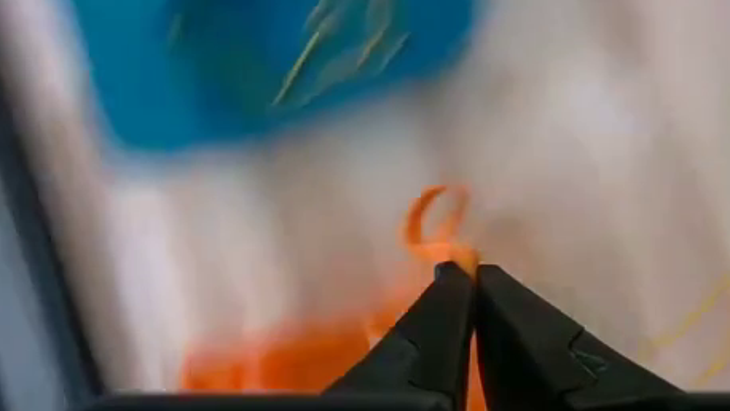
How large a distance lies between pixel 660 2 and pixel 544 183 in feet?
0.357

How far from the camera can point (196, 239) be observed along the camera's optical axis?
0.315 meters

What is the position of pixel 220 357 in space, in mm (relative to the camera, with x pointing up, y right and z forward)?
(-89, -83, 314)

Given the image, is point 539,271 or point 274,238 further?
point 274,238

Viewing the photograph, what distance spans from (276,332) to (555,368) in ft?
0.850

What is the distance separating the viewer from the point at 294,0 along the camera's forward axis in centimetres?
29.1

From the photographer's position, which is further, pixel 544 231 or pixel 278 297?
pixel 278 297

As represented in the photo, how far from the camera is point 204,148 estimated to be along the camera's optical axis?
306 mm

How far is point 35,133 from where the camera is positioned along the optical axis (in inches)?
13.41

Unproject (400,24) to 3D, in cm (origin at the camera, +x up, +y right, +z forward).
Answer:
(9.7, 2.0, 27.5)

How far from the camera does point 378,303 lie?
288mm

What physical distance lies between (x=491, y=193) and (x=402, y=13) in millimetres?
108

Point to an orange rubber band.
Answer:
(432, 217)

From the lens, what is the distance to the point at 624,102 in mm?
249

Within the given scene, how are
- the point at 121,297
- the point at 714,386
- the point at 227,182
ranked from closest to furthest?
the point at 714,386, the point at 227,182, the point at 121,297

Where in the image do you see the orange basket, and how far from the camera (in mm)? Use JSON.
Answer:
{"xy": [270, 367], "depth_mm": 303}

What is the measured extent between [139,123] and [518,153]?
0.628 ft

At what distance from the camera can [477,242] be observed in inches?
10.71

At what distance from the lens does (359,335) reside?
0.289m
